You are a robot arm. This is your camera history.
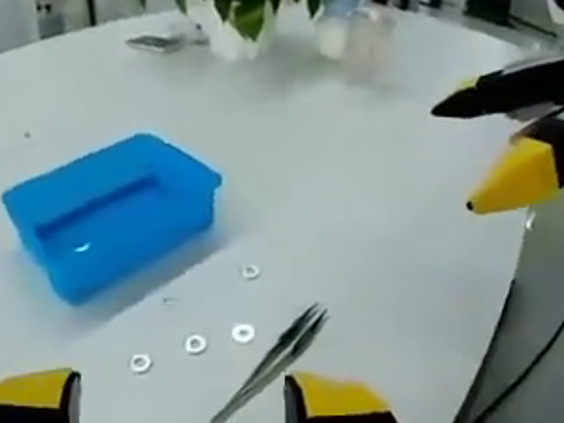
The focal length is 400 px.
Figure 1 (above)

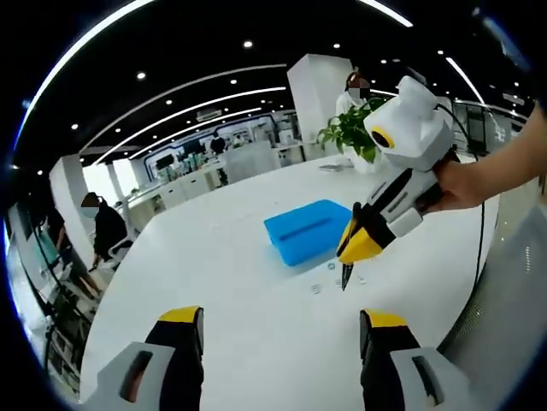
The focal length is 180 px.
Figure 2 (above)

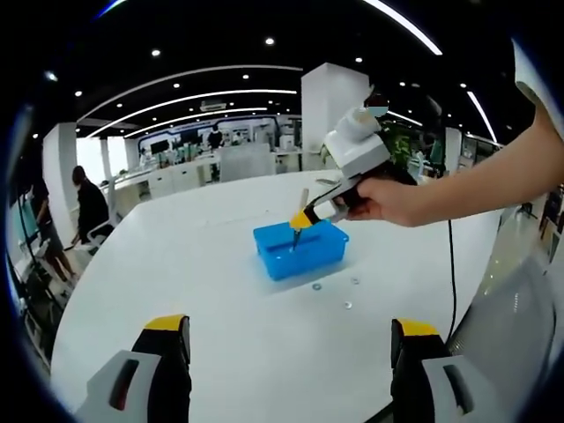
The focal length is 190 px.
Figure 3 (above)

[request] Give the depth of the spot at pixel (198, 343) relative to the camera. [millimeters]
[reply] 208 mm
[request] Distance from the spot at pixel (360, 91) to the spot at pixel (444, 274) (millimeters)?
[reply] 3620 mm
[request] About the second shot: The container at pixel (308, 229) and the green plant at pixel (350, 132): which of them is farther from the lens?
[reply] the green plant
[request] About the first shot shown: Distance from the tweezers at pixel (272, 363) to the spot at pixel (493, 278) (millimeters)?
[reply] 234 mm
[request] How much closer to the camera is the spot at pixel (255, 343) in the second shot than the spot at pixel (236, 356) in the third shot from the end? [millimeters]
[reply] 64 mm
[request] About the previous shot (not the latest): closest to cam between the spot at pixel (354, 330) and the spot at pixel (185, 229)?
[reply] the spot at pixel (354, 330)
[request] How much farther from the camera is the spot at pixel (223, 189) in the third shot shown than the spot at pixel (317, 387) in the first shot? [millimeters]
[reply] 793 mm
